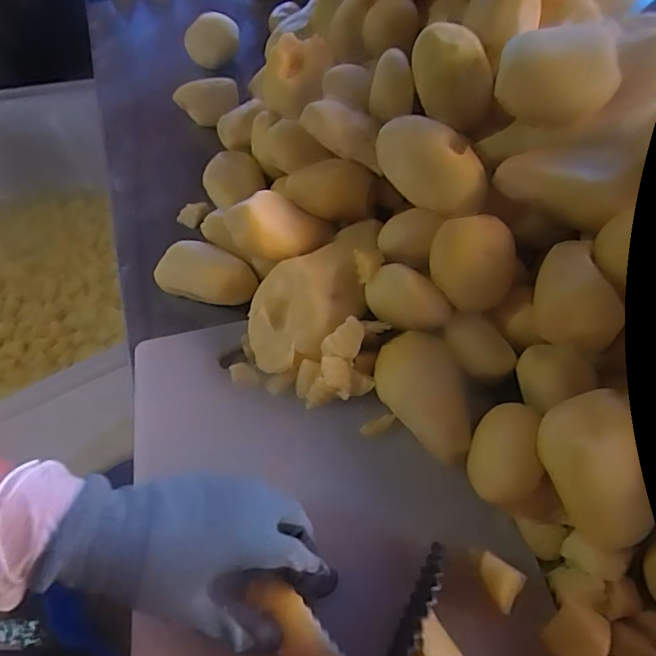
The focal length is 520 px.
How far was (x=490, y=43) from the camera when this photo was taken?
425mm

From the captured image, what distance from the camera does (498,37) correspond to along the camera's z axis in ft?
1.38

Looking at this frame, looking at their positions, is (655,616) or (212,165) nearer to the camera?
(655,616)

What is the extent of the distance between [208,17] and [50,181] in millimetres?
655

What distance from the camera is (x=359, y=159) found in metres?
0.44

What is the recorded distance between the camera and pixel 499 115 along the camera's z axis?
431 millimetres

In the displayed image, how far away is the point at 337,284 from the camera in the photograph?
405 millimetres

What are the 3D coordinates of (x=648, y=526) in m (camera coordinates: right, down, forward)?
(0.180, 0.111, 0.293)

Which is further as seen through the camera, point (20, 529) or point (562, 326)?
point (562, 326)

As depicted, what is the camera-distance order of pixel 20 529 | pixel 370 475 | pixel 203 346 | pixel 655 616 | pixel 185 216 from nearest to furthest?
pixel 20 529 < pixel 655 616 < pixel 370 475 < pixel 203 346 < pixel 185 216

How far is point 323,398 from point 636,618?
0.757ft

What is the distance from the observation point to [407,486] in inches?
14.13

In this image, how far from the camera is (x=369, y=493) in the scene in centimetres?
36.4

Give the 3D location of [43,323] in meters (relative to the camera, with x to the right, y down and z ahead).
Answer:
(-0.541, -0.009, 0.997)

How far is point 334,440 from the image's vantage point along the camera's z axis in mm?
388

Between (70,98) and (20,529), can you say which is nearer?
(20,529)

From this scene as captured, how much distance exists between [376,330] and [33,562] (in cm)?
25.9

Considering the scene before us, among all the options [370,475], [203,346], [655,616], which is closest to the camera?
[655,616]

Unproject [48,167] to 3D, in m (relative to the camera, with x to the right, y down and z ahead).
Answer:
(-0.593, -0.339, 1.110)

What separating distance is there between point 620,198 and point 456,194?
107 millimetres

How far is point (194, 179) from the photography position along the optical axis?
1.836ft

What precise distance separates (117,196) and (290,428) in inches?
13.51

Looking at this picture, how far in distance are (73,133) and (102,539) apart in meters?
1.01
